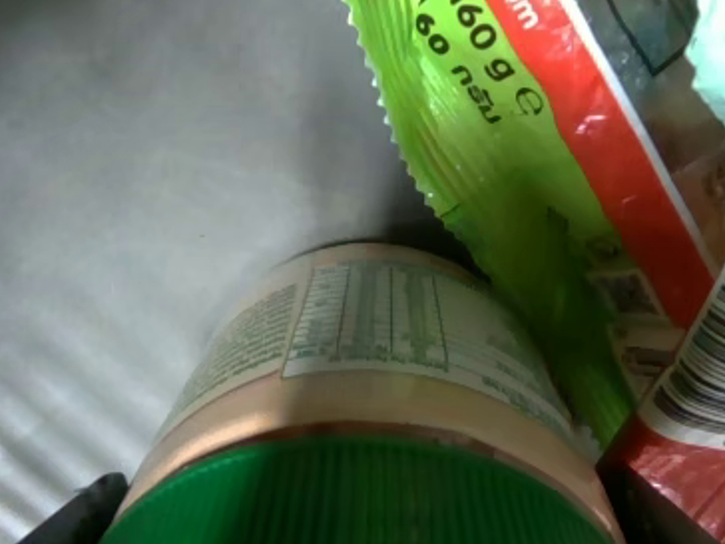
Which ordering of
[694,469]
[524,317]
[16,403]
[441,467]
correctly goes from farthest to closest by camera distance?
[16,403] → [524,317] → [694,469] → [441,467]

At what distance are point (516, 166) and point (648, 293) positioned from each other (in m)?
0.027

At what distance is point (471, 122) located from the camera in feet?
0.309

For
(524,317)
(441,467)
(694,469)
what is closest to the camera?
(441,467)

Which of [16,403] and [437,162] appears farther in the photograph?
[16,403]

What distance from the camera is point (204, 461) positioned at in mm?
69

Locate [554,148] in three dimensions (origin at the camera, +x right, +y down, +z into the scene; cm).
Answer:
(2.7, -1.7, 9.0)

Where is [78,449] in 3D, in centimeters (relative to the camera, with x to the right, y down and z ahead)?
(-6.5, 4.0, 14.7)

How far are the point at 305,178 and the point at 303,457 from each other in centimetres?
6.6

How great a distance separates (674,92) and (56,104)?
0.335 feet

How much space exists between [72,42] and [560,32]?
0.083 m

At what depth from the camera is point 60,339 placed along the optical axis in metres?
0.137

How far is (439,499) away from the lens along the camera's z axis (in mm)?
62

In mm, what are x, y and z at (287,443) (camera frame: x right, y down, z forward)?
(-8, 18, 67)

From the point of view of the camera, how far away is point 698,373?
7.7 cm

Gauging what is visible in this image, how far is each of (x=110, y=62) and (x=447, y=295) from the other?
2.84 inches

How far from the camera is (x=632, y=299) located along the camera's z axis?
0.320 ft

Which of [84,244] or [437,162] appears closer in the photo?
[437,162]

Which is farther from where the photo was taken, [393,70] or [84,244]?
[84,244]

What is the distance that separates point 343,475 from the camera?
2.49 inches

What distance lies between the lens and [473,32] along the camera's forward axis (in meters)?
0.086

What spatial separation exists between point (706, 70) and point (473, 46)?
32 millimetres

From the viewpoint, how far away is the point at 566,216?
0.096 metres
